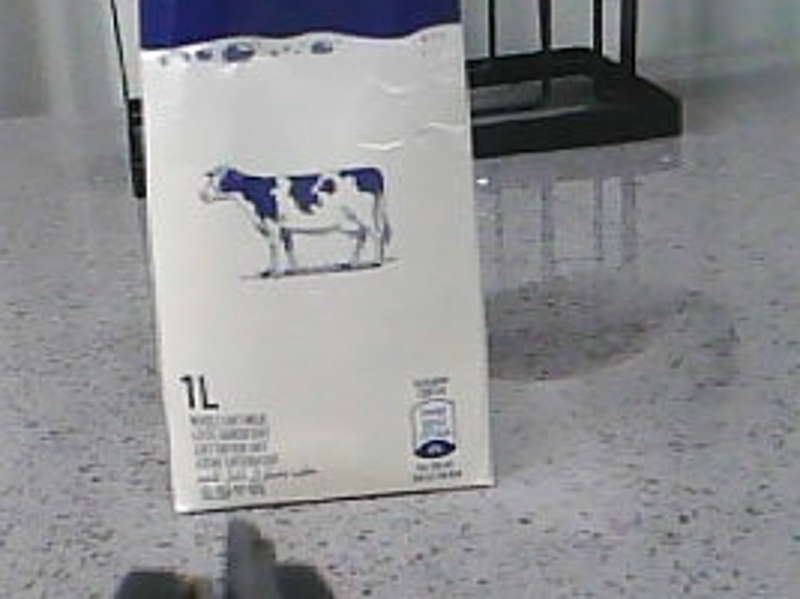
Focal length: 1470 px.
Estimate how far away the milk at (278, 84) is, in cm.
29.8
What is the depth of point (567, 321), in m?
0.43
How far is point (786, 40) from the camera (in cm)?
75.9
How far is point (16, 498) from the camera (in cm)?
36.0
